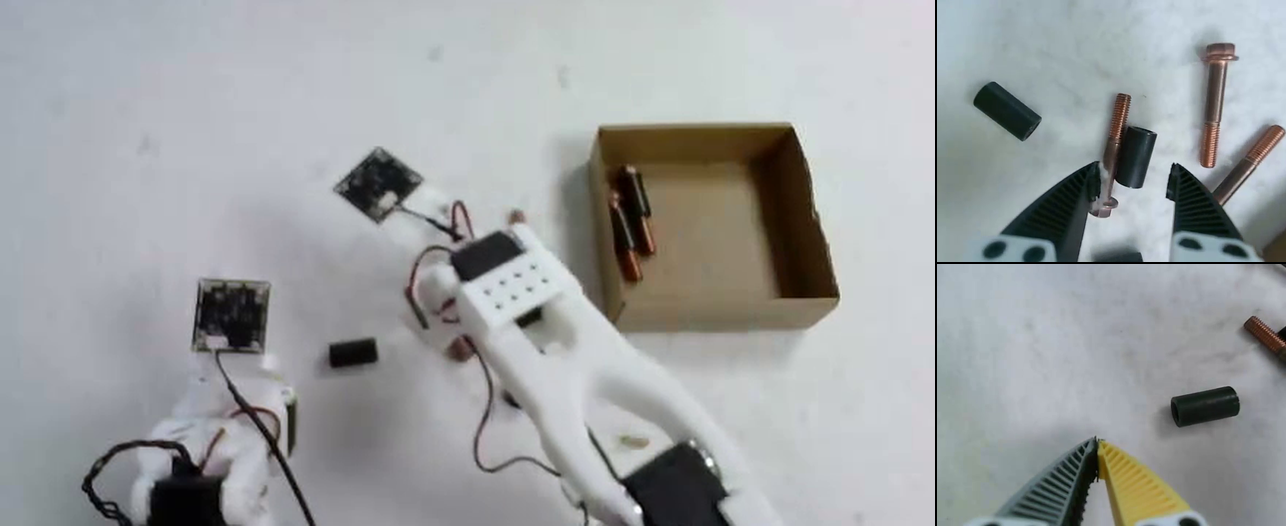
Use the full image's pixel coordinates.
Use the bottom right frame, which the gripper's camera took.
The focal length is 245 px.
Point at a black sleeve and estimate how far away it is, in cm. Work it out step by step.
Position in the image: (1205, 406)
Edges: (1202, 391), (1208, 421)
Size in pixels = √((1208 − 1202)² + (421 − 391)²) = 31 px
Real size ≈ 1.8 cm
Depth = focal length × real size / size in pixels = 245 × 1.8 / 31 = 14.2 cm
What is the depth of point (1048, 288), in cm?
17.8
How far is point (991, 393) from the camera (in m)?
0.160
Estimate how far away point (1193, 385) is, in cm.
15.5
